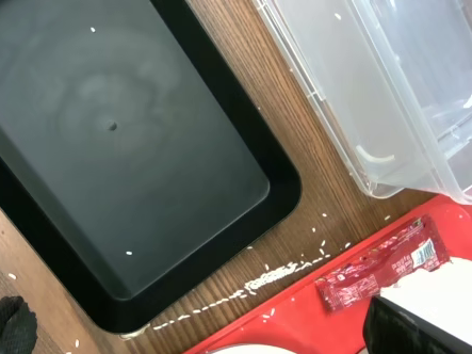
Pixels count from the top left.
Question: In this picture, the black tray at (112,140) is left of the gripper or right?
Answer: Left!

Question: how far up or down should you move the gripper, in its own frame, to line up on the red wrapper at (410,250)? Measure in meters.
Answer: Shift 0.116 m down.

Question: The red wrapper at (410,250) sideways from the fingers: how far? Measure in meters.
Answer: Estimate: 0.196 m right.

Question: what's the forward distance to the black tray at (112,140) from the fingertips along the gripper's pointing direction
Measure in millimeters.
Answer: Looks like 200 mm.

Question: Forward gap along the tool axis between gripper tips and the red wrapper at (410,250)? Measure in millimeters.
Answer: It's 193 mm.

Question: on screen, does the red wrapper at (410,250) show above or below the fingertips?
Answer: The red wrapper at (410,250) appears above the fingertips in the shot.

